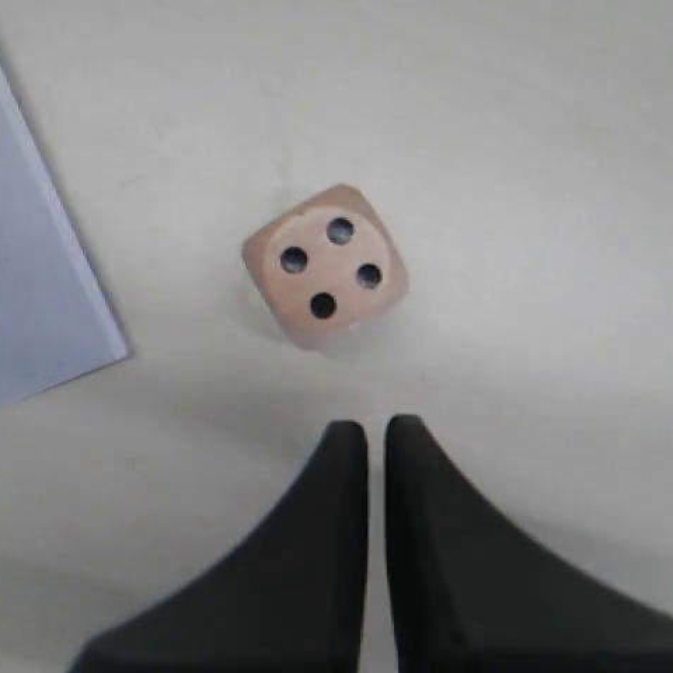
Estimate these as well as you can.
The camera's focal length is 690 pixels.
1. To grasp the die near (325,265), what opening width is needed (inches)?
1.1 inches.
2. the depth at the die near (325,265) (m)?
0.143 metres.
